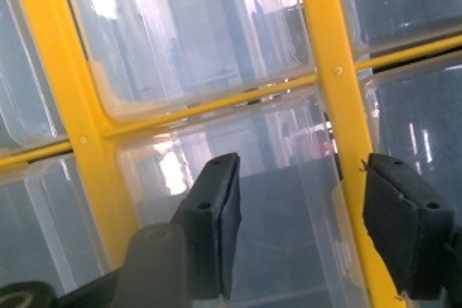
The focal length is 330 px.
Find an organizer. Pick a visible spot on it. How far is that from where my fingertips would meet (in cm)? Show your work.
Where the fingertips would meet: pixel (301, 177), depth ≈ 11.2 cm
Organizer: pixel (191, 41), depth ≈ 11.7 cm
Forward = object depth - fingertip depth = 11.7 - 11.2 = 0.5 cm
Right of the fingertips ≈ -3.9 cm
Down from the fingertips ≈ -4.9 cm
Straight-line distance = √(forward² + right² + down²) = √(0.5² + (-3.9)² + (-4.9)²) = 6.3 cm
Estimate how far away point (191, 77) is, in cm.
11.9
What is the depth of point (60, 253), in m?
0.12
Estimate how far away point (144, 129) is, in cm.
12.2
